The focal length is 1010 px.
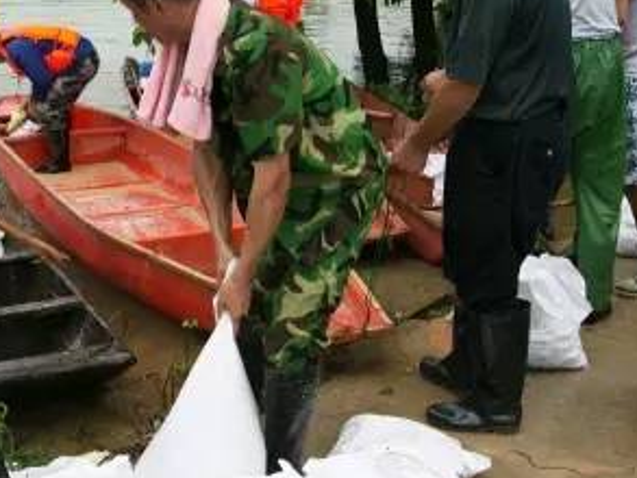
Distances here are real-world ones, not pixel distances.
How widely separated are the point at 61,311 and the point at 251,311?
1623 millimetres

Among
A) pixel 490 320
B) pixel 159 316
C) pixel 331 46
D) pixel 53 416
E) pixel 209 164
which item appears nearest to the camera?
pixel 209 164

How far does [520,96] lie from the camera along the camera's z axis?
3.31 metres

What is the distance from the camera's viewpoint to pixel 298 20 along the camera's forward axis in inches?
297

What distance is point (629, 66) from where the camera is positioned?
459 centimetres

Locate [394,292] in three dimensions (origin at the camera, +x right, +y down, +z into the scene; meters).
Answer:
(0.41, 0.29, 5.68)

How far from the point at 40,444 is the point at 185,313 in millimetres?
1032

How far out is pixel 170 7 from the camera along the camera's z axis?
2.38 m

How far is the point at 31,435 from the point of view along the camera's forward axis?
162 inches

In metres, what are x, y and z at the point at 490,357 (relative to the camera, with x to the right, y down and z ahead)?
(0.59, 0.41, 3.63)

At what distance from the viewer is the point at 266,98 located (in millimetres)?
2505

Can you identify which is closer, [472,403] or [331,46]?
[472,403]

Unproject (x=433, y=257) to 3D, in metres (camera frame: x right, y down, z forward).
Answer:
(0.65, 0.10, 5.87)

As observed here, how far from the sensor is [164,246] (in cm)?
525

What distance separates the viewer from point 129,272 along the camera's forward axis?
16.6 ft

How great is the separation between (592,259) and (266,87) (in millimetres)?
2393

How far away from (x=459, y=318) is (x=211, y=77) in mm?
1732

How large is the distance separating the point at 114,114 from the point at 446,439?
470 cm

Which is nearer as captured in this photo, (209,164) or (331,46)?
(209,164)

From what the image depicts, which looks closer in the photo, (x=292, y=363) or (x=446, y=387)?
(x=292, y=363)

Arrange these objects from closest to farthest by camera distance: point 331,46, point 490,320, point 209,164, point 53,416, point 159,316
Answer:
point 209,164 < point 490,320 < point 53,416 < point 159,316 < point 331,46

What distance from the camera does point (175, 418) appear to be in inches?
105

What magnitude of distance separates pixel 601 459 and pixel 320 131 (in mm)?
1675
